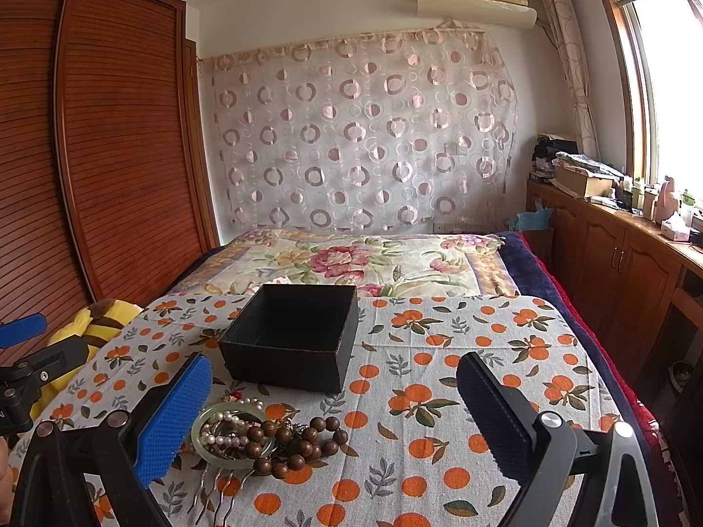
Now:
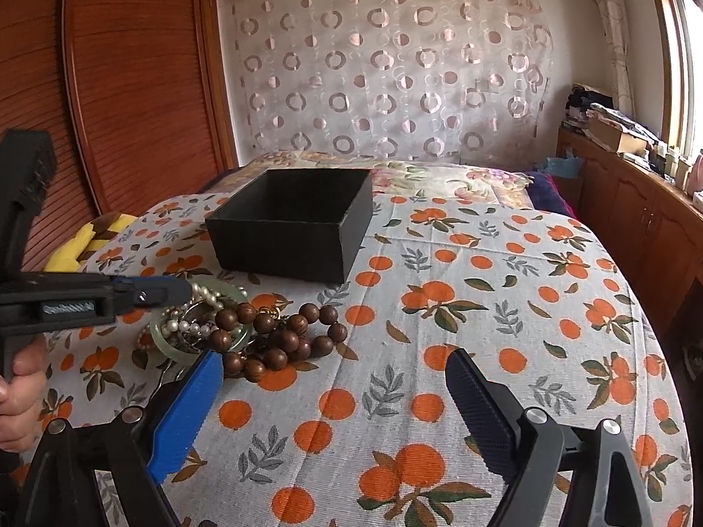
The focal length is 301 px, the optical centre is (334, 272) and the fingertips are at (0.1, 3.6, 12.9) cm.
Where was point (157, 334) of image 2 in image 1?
[196, 448]
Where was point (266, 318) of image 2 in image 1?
[284, 432]
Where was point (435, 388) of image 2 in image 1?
[419, 472]
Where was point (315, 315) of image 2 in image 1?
[322, 426]
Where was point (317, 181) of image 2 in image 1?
[309, 299]
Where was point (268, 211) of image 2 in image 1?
[265, 322]
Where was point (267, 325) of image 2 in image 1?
[286, 436]
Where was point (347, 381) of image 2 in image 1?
[352, 473]
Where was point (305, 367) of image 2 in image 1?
[318, 465]
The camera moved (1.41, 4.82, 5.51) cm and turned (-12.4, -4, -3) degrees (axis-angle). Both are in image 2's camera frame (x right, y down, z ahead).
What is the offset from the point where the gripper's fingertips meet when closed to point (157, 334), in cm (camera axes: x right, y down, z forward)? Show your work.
Match in image 1: (196, 448)
Lens distortion: too large to triangulate
Depth ≈ 16.7 cm
Right of the camera ≈ -11.4 cm
Down from the camera ≈ 4.0 cm
From the fingertips = (right, down, depth) - fingertips = (-11.4, 4.0, 16.7) - (0.1, 3.6, 12.9) = (-11.5, 0.4, 3.8) cm
Is that point where the fingertips would close? no
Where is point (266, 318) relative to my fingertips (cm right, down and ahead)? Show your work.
Match in image 1: (284, 432)
Lens distortion: too large to triangulate
Depth ≈ 18.6 cm
Right of the camera ≈ -4.3 cm
Down from the camera ≈ 3.0 cm
From the fingertips = (right, down, depth) - fingertips = (-4.3, 3.0, 18.6) - (0.1, 3.6, 12.9) = (-4.4, -0.6, 5.7) cm
Is that point where the fingertips would close? no
